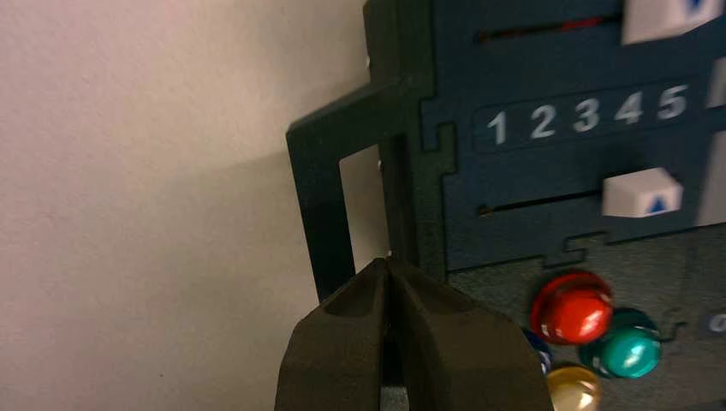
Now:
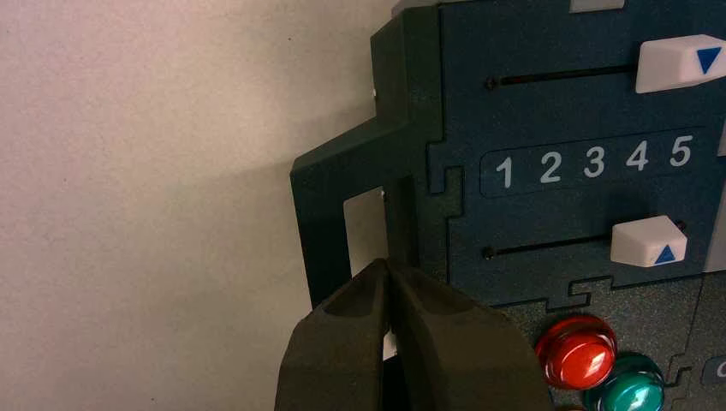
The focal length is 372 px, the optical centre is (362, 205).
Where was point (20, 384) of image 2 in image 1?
[41, 361]
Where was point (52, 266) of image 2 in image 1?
[74, 246]
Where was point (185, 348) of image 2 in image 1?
[194, 324]
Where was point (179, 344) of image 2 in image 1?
[188, 320]
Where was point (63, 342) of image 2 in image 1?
[82, 319]
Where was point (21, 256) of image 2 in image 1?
[47, 237]
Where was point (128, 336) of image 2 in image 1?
[142, 313]
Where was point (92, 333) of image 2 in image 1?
[108, 310]
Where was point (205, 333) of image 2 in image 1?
[212, 309]
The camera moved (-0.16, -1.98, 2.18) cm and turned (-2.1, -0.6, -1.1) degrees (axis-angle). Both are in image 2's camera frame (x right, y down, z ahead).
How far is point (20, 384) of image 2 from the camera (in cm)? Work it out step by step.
Match in image 1: (41, 361)
Lens distortion: small
With the camera's turn undone = (41, 361) rotated by (2.1, 0.6, 1.1) degrees = (49, 338)
Parallax in y = 338 - 384 = -46 px
Pixels from centre = 338 - 205 = 133 px
Depth = (focal length * move down - pixels from centre * move ahead) / parallax = (372 * (-1.98) - 133 * 2.18) / (-46) = (-736.56 - 289.94) / (-46) = -1026.5 / (-46) = 22.3 cm
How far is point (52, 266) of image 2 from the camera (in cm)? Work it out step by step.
Match in image 1: (74, 246)
Lens distortion: small
With the camera's turn undone = (74, 246) rotated by (2.1, 0.6, 1.1) degrees = (80, 227)
Parallax in y = 227 - 266 = -39 px
Pixels from centre = 227 - 205 = 22 px
Depth = (focal length * move down - pixels from centre * move ahead) / parallax = (372 * (-1.98) - 22 * 2.18) / (-39) = (-736.56 - 47.96) / (-39) = -784.52 / (-39) = 20.1 cm
